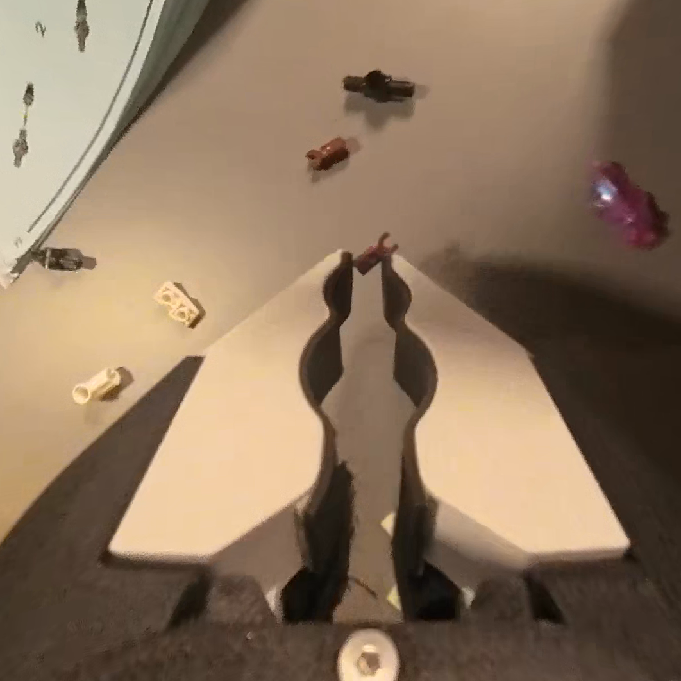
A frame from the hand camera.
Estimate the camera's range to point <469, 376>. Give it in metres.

Its depth is about 0.091 m.

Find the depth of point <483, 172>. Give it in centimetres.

Estimated at 15.8 cm.

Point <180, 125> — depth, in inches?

That's 7.4 in.

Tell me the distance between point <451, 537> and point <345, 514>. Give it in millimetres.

114 mm

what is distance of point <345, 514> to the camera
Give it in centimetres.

17.9 cm from the camera.

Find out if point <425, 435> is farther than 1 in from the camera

Yes

